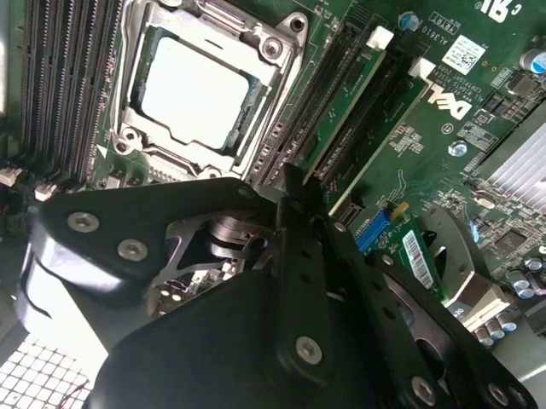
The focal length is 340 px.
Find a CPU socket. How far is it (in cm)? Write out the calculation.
Pixel: (206, 85)
Endpoints: (118, 82), (285, 99)
Size in pixels = sqrt((285 - 118)^2 + (99 - 82)^2) = 168 px
Actual size ≈ 8.0 cm
Distance = focal length * actual size / size in pixels = 340 * 8.0 / 168 = 16.2 cm
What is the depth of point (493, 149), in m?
0.158
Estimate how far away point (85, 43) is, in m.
0.153
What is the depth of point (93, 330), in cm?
6.7
